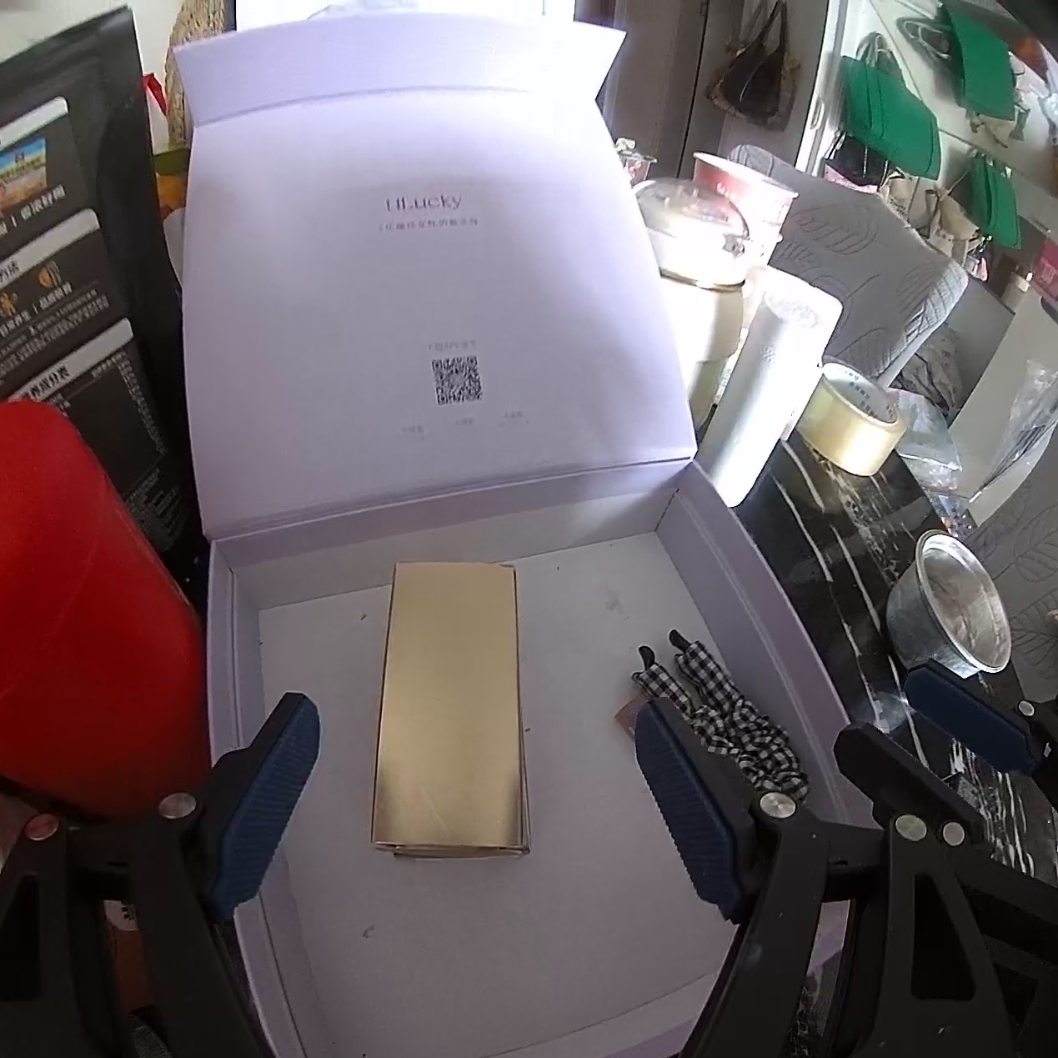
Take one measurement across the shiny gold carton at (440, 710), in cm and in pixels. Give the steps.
Actual size ≈ 4.4 cm
Edges: (379, 710), (520, 710)
Size in the image = 520 - 379 = 141 px
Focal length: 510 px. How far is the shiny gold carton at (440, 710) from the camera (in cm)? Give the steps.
Depth = focal length · actual size / size in the image = 510 · 4.4 / 141 = 15.9 cm
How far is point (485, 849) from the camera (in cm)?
14.0
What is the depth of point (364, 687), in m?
0.214
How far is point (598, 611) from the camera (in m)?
0.241
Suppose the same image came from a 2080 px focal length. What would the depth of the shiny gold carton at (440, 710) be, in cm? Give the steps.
Depth = focal length · actual size / size in the image = 2080 · 4.4 / 141 = 64.9 cm
